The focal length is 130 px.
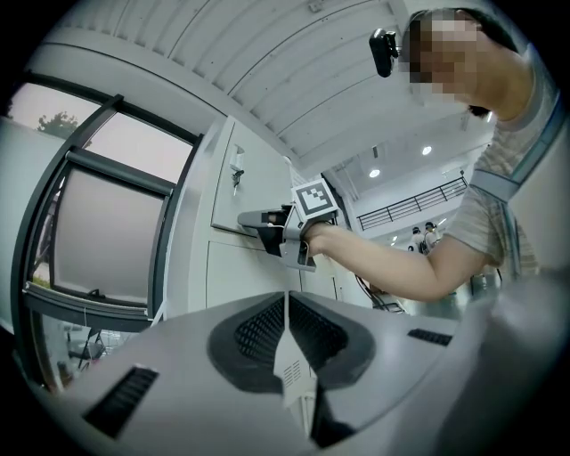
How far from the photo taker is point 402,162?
4121 millimetres

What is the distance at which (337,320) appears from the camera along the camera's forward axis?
63mm

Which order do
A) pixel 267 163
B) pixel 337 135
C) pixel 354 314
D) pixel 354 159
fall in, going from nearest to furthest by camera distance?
1. pixel 354 314
2. pixel 267 163
3. pixel 337 135
4. pixel 354 159

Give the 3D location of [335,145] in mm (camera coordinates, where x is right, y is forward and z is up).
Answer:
(631, 1493, 1054)

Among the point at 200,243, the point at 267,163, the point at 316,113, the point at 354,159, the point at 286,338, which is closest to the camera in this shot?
the point at 200,243

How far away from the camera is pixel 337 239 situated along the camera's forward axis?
222 mm

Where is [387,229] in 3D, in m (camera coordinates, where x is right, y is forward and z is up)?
(4.621, 5.231, -0.040)

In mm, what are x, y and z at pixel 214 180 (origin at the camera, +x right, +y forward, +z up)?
(-164, 279, 111)

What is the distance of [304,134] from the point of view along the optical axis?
1.486m

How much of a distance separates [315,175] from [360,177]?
4.579 metres

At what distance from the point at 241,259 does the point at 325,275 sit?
0.420 m

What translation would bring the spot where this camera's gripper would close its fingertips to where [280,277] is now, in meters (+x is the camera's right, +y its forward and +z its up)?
(-0.023, 0.241, -0.080)

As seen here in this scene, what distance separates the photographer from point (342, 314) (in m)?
0.068

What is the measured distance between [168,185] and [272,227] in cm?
96.8

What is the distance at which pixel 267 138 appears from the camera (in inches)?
54.31

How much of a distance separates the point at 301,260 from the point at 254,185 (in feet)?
0.879

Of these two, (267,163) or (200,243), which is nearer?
(200,243)

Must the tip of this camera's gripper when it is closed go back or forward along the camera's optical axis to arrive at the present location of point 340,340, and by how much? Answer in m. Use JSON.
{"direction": "back", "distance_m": 0.056}

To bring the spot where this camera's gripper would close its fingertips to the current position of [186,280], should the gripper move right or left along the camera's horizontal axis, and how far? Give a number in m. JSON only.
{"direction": "left", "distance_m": 0.175}

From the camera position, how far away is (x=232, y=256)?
10.36 inches

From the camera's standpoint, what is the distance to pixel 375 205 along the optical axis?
5.613 meters

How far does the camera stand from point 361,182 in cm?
542.6

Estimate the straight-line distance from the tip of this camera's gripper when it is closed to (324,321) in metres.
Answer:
0.045

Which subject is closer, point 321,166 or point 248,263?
point 248,263

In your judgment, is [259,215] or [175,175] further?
[175,175]

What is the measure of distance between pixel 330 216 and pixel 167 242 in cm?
86.2

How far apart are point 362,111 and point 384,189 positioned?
572.7cm
